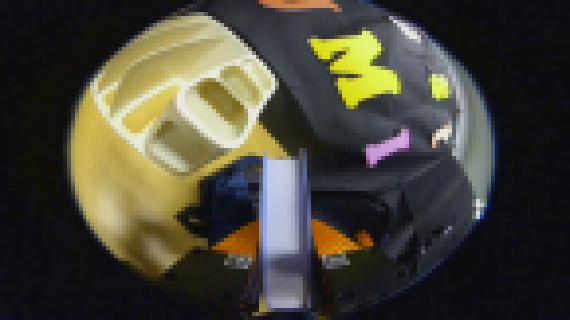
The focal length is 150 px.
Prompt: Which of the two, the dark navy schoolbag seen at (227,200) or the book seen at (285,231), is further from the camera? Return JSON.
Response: {"result": "dark navy schoolbag"}

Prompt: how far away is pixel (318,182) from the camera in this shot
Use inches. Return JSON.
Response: {"result_in": 27.4}

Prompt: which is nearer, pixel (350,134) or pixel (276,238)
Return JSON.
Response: {"result": "pixel (276,238)"}

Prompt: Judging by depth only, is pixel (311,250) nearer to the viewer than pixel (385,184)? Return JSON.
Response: {"result": true}

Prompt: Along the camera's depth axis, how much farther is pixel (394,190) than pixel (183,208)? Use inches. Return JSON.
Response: {"result_in": 18.5}

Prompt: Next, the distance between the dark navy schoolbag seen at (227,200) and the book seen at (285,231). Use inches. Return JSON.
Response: {"result_in": 6.1}

